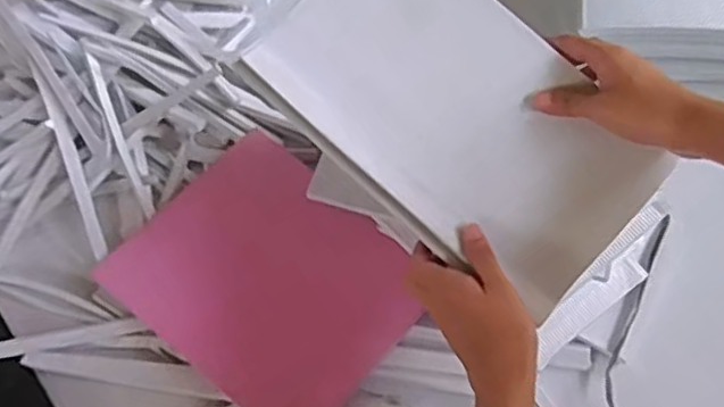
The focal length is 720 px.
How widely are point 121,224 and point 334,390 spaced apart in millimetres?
296

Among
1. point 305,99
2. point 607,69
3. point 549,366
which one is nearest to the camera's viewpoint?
point 607,69

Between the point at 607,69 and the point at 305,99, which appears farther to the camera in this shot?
the point at 305,99

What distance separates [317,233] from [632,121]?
1.122 feet

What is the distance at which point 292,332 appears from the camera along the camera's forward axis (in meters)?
0.667

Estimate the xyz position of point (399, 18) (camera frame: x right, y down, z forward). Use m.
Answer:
(0.028, -0.126, 0.489)

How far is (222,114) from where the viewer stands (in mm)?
791

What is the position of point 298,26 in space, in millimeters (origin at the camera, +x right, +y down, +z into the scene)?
(-40, -120, 497)

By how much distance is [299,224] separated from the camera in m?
0.685

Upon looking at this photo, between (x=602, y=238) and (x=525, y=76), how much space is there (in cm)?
12.3

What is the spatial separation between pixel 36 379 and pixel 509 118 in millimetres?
519

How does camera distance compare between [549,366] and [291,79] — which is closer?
[291,79]

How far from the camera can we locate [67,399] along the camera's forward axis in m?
0.714

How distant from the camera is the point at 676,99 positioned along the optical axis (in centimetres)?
40.4

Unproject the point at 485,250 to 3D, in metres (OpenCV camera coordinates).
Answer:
(0.084, 0.031, 0.467)

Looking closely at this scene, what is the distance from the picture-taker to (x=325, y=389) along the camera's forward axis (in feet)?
2.176

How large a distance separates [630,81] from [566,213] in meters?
0.099

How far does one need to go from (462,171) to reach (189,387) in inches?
14.35

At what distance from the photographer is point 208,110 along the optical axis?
2.591 ft

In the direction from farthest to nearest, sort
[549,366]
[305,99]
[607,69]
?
[549,366], [305,99], [607,69]

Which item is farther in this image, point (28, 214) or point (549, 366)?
point (28, 214)

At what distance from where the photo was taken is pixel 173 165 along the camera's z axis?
2.620ft

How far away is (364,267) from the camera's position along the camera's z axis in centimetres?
68.9
